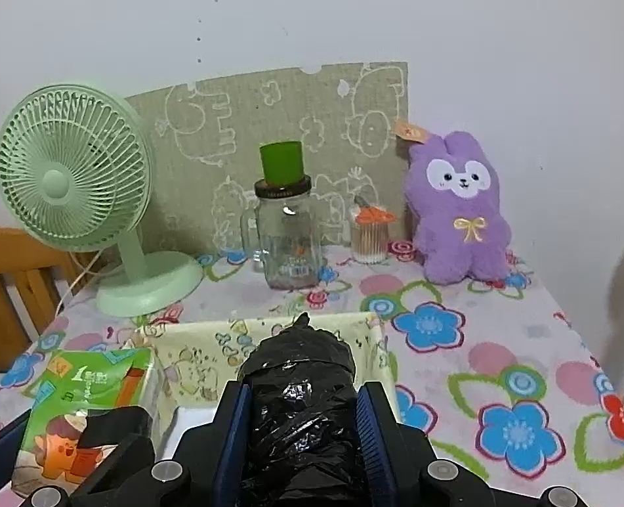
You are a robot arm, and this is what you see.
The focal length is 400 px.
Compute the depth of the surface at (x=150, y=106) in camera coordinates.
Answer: 57.0 cm.
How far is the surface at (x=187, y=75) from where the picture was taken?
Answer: 55.0 cm.
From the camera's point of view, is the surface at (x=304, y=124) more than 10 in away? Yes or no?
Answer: Yes.
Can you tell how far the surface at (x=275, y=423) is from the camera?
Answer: 10.5 cm.
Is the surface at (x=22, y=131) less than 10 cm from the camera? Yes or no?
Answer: No.
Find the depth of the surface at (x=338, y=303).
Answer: 49.0 cm.
